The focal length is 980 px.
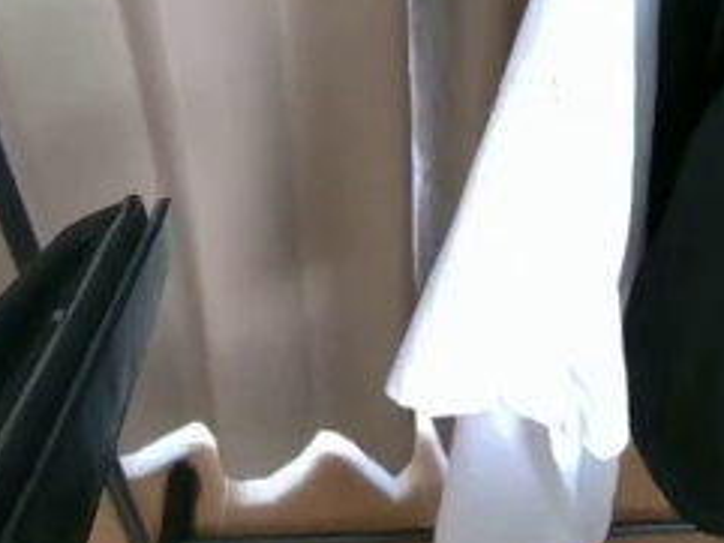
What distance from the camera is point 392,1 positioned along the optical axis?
849mm

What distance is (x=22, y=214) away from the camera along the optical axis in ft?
2.695

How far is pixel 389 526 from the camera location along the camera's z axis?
1401mm

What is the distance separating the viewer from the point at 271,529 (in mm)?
1410
